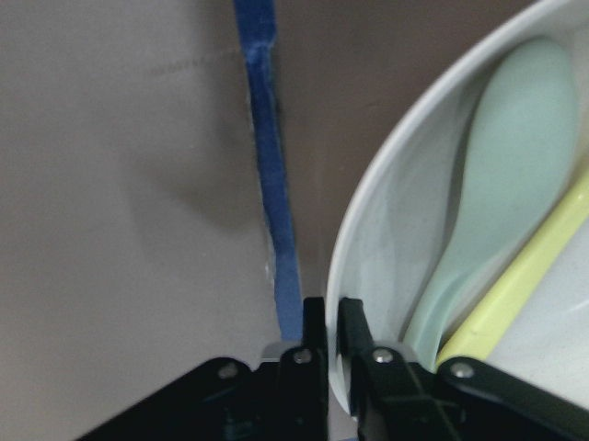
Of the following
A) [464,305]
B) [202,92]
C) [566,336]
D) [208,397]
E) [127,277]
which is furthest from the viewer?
[566,336]

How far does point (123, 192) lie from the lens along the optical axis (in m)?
0.13

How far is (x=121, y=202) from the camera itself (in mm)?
133

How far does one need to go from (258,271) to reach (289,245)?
0.01 m

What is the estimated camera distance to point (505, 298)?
6.74 inches

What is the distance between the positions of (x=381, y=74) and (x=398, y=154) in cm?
2.7

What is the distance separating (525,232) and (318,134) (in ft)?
0.28

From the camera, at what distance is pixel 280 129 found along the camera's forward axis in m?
0.13

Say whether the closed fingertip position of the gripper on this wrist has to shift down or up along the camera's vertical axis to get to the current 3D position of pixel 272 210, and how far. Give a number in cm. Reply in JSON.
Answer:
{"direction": "up", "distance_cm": 4.1}

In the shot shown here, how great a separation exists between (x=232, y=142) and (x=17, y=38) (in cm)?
5.9

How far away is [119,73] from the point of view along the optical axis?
4.47 inches

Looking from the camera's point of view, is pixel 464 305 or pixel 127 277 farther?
pixel 464 305

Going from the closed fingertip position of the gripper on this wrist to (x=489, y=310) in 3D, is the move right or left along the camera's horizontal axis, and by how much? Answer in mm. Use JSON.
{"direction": "right", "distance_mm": 64}

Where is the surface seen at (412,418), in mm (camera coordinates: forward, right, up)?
(81, 21, -37)

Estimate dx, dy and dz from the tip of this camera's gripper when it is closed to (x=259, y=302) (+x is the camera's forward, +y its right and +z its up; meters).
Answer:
(0.005, -0.028, 0.007)

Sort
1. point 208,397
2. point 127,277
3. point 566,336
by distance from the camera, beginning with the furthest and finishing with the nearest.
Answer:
point 566,336, point 127,277, point 208,397

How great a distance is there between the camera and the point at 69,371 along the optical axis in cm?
16.9

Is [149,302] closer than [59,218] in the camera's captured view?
No

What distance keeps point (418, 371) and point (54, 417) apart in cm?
16.1

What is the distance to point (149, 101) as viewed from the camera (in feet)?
0.39

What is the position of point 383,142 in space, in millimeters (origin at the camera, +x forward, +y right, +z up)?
(135, 25, 24)

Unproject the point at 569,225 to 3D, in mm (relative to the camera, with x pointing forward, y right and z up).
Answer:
(158, 98, -2)

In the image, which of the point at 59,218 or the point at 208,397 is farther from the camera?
the point at 59,218

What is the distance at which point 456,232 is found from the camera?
0.15m

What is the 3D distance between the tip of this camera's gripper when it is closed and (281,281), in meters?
0.03

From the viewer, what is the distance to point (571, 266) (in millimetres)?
174

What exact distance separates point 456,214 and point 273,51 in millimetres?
84
